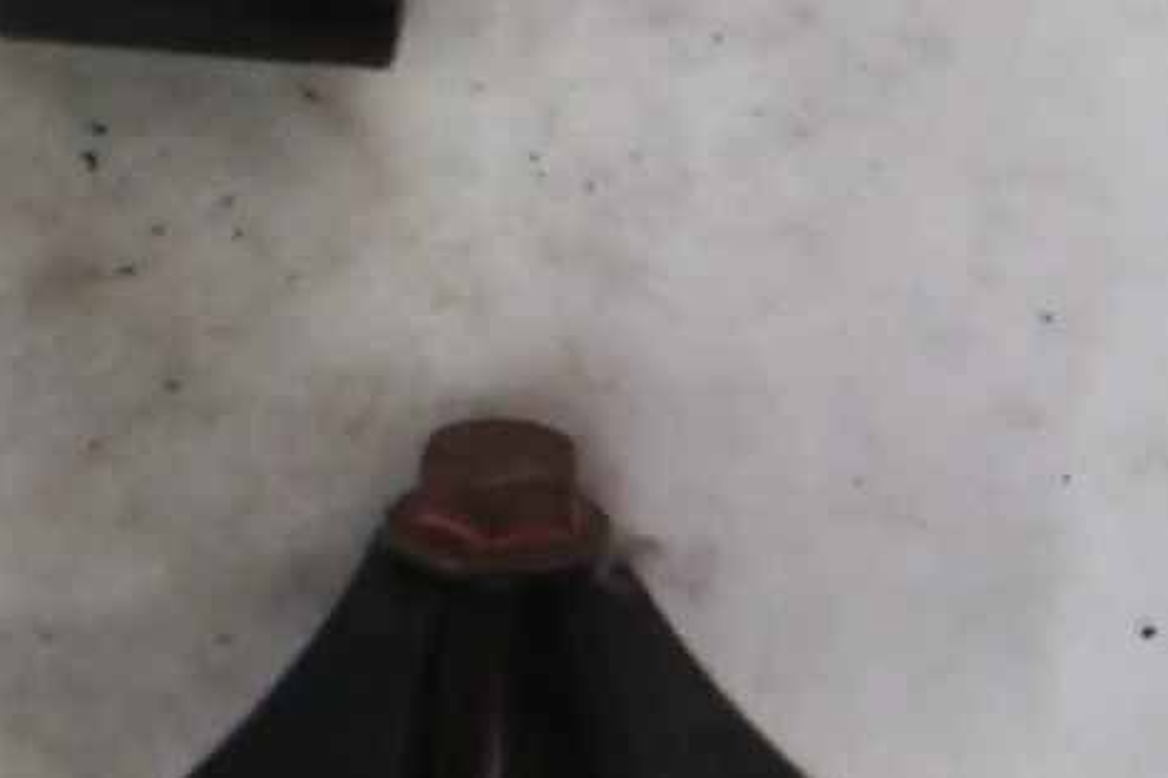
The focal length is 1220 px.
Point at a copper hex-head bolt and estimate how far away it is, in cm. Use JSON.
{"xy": [500, 508], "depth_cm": 10.6}
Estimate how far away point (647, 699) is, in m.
0.083
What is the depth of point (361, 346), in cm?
11.8
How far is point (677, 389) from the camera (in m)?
0.124
